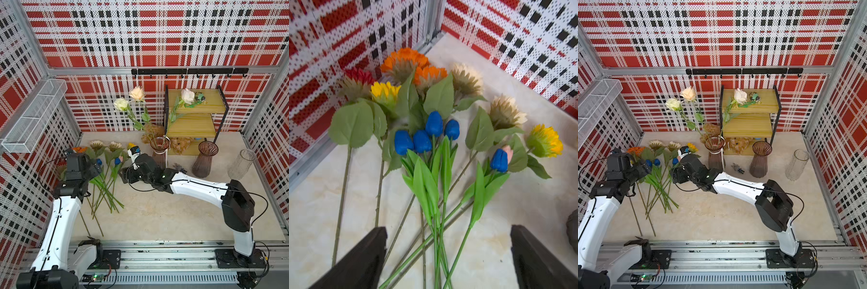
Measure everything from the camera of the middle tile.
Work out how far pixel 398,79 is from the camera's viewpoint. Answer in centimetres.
35.8 cm

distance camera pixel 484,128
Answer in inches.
13.4 in

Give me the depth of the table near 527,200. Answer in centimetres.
34.4 cm

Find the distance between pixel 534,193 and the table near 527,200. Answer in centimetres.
2.6 cm

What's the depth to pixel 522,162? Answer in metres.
0.335 m

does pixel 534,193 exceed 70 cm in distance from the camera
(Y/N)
N

